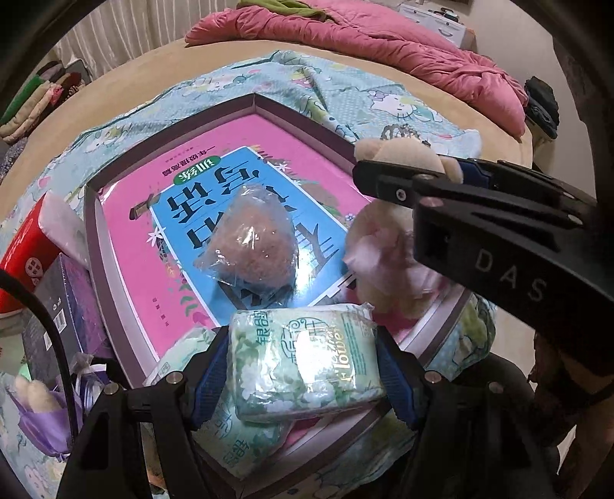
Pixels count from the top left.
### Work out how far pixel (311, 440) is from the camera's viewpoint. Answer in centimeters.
11

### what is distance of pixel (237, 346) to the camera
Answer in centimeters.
10

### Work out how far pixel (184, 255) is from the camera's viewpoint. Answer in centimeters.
16

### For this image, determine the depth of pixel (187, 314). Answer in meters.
0.14

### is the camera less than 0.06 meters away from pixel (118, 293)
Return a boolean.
false

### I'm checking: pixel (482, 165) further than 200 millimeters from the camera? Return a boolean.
false

